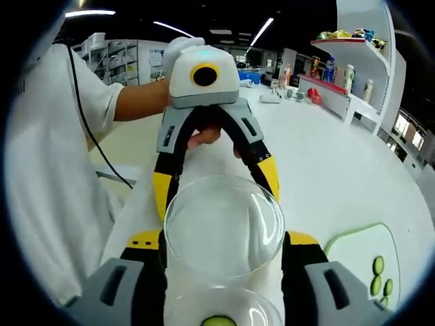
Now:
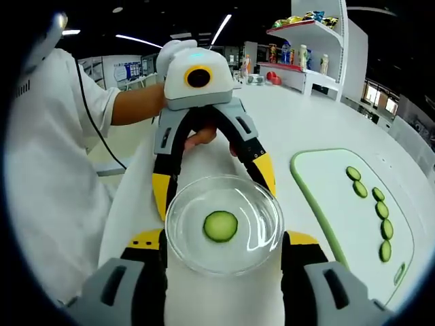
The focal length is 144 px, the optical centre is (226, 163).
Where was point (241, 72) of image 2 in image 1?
[280, 82]
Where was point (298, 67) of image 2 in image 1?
[342, 89]
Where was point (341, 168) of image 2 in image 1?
[370, 257]
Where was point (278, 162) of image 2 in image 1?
hidden
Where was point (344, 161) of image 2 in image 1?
[376, 245]
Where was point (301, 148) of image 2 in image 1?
[340, 224]
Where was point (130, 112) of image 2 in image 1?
moved
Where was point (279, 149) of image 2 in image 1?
[317, 225]
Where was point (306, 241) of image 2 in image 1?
on the gripper
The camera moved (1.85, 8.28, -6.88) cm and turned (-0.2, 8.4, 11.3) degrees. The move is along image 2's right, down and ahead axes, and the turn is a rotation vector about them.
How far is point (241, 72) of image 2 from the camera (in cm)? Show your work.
Same point in image 1: (280, 82)
Lens distortion: too large to triangulate
Depth by eye ~ 106.5 cm
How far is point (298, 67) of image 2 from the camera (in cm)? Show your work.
Same point in image 1: (342, 89)
Lens distortion: too large to triangulate
Depth by eye ~ 64.4 cm
